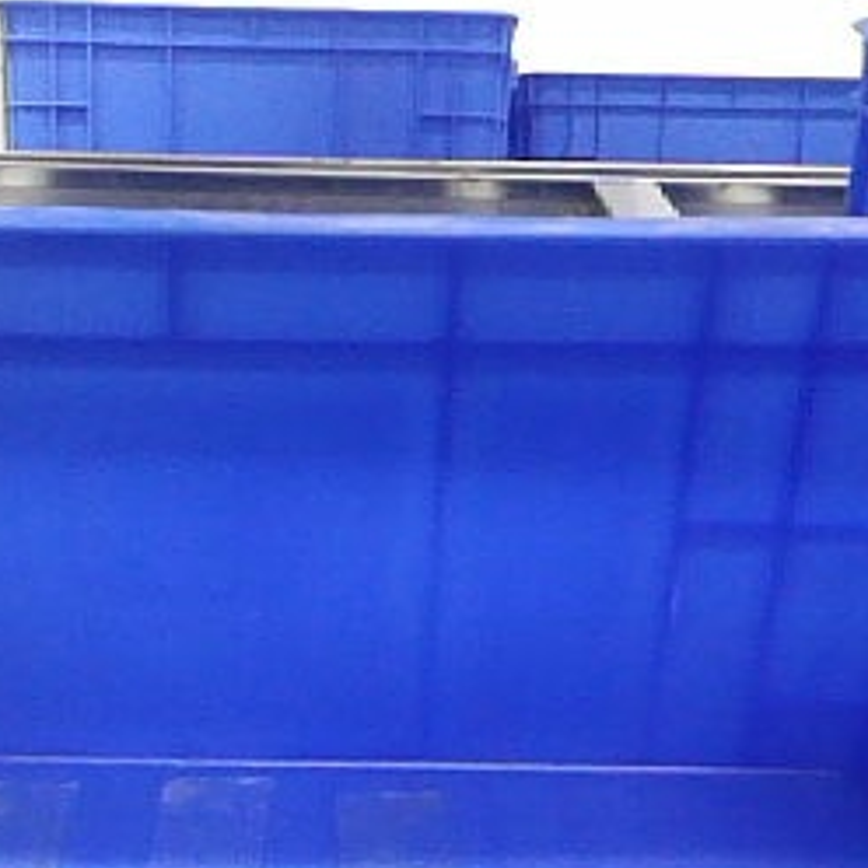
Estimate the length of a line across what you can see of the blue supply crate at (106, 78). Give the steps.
True size ≈ 36.1 cm
Opposite edges: (6, 74), (510, 87)
Size in pixels = √((510 − 6)² + (87 − 74)²) = 504 px
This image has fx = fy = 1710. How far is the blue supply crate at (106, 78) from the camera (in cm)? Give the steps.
Depth = focal length × true size / size in pixels = 1710 × 36.1 / 504 = 122.5 cm
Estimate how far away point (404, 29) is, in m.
1.223
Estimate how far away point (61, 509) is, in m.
0.442
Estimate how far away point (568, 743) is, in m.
0.475
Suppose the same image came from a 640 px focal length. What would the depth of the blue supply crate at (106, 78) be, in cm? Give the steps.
Depth = focal length × true size / size in pixels = 640 × 36.1 / 504 = 45.8 cm
